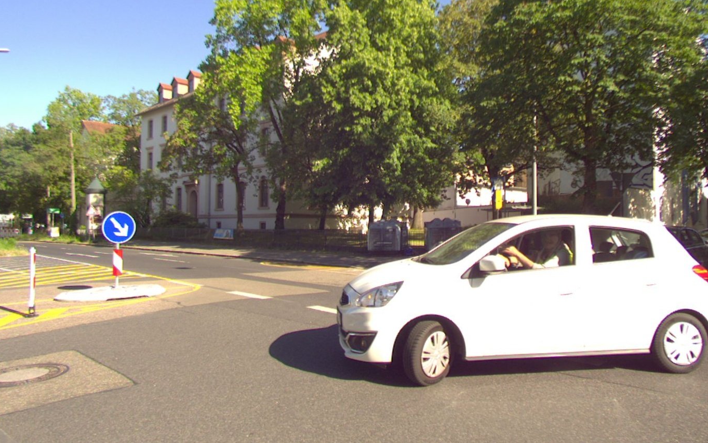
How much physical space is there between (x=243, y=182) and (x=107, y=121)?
33.0 meters

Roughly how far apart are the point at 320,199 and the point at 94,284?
16305 mm

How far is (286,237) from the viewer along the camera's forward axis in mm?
33646

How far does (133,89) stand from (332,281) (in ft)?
206

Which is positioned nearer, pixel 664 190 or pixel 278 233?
pixel 278 233

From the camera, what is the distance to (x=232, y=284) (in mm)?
11522

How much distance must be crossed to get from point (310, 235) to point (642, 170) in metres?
25.1

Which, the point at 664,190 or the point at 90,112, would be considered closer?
the point at 664,190

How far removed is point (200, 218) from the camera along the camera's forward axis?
48.9 m

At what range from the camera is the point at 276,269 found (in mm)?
16844

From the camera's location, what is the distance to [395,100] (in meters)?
26.9

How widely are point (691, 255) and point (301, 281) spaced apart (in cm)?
925

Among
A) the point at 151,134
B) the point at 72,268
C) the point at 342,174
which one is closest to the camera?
the point at 72,268

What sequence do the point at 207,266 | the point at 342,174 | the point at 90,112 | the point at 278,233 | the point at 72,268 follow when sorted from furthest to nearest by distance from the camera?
the point at 90,112, the point at 278,233, the point at 342,174, the point at 207,266, the point at 72,268

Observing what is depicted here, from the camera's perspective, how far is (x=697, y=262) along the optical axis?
186 inches

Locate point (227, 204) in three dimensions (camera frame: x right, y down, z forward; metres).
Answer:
(-11.27, -1.49, 46.69)

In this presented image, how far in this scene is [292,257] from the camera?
2319 centimetres

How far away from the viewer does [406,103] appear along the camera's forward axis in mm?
26269

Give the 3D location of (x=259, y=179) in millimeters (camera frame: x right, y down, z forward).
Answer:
(-7806, -3365, 43193)

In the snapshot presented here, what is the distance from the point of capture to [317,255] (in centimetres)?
2365

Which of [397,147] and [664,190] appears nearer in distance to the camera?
[397,147]

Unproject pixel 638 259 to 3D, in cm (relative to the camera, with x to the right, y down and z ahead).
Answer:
(301, 40, 538)

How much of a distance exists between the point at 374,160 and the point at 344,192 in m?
2.40
